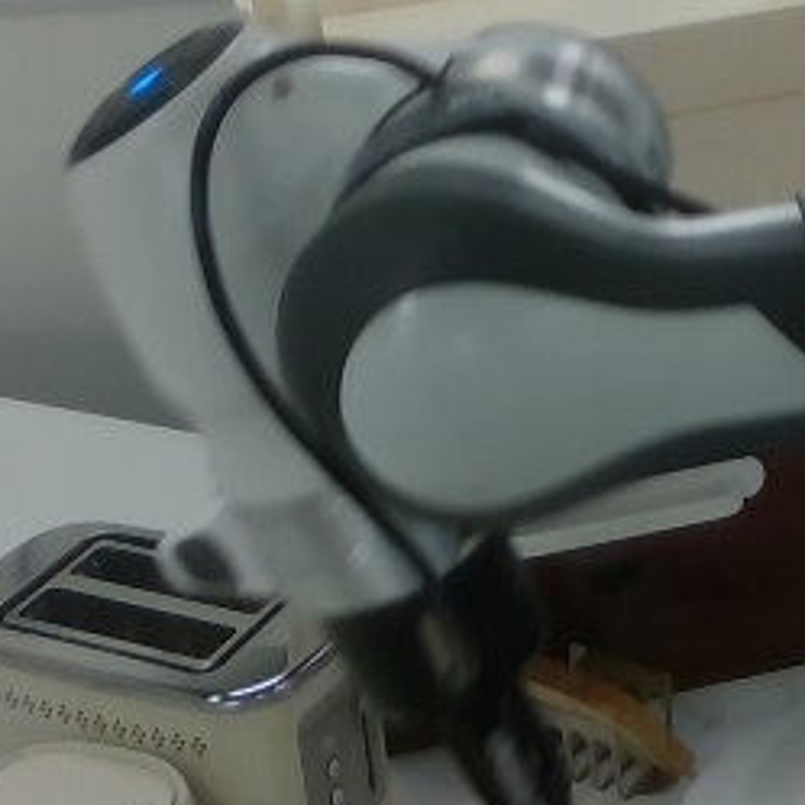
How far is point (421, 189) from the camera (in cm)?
50.9
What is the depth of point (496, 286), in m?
0.490
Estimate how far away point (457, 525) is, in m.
0.551
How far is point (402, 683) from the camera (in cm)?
67.8
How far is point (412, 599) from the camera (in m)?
0.692
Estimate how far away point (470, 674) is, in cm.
67.6
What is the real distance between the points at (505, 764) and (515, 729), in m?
0.013
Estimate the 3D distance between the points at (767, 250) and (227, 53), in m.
0.182
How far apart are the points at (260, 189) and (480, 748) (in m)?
0.215
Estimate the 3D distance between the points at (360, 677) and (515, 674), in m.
0.054
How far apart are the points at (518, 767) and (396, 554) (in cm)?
9.7
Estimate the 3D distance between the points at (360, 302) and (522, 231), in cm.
4.4
